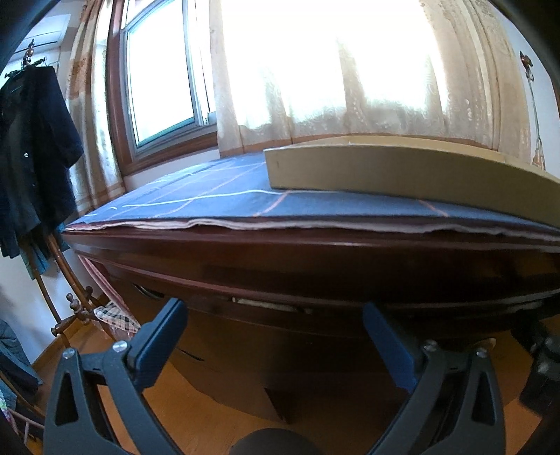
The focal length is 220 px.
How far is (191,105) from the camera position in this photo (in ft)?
2.555

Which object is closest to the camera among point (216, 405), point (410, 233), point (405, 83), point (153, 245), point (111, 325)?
point (410, 233)

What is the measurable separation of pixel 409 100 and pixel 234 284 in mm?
658

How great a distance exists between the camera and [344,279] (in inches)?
3.75

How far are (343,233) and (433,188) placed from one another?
6.3 centimetres

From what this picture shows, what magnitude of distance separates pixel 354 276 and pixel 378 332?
0.029 metres

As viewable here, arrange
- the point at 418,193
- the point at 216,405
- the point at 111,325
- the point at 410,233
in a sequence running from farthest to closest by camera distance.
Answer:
the point at 111,325, the point at 216,405, the point at 418,193, the point at 410,233

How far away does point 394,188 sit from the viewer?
0.104 metres

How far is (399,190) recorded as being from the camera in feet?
0.337

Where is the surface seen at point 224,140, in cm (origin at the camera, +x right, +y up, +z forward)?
(-17.3, 35.1, 68.9)

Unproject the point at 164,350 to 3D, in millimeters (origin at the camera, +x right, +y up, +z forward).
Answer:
(-46, -47, 74)

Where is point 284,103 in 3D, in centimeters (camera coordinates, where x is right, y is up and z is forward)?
(3.3, 41.5, 55.9)

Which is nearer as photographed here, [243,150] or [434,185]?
[434,185]

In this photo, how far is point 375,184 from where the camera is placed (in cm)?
10.9

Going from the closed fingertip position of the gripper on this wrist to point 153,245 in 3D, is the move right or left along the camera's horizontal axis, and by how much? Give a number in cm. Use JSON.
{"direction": "left", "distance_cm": 8.9}

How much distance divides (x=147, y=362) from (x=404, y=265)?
0.111 metres

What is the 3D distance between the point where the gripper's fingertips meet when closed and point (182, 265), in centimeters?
6.5

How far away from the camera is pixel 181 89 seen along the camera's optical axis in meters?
0.754

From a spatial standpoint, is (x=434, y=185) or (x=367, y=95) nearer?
(x=434, y=185)

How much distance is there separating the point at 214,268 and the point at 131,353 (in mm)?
73

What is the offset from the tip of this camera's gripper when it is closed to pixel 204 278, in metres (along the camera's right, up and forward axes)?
(-0.045, 0.009, 0.004)

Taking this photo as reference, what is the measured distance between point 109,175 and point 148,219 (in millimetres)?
1181

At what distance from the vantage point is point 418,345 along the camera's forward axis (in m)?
0.059

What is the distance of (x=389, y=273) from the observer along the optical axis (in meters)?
0.084

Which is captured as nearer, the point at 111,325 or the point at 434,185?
the point at 434,185

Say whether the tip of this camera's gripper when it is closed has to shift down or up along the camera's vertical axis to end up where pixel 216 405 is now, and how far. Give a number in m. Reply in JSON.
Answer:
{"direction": "down", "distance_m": 0.554}

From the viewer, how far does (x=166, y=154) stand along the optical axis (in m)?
0.836
